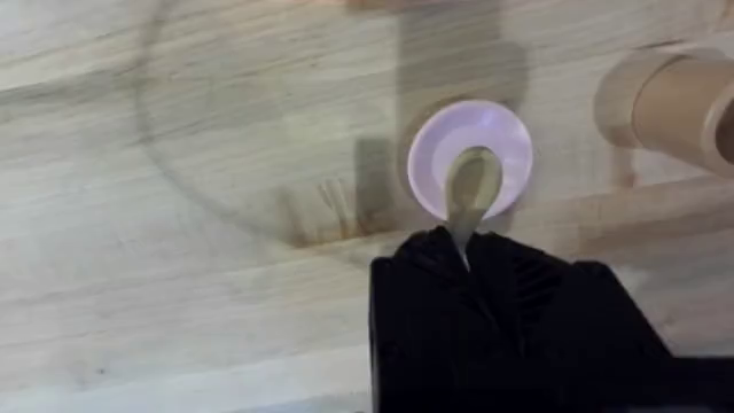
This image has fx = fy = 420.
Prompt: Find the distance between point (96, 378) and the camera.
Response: 33.2 cm.

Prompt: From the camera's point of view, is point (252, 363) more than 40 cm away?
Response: No.

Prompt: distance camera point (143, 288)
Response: 30.3 cm.

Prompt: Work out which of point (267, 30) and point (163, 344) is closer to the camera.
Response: Point (267, 30).

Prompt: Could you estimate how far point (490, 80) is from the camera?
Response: 25.7 cm.

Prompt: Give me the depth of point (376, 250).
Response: 29.8 cm.

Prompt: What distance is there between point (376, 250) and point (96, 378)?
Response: 24.8 cm.

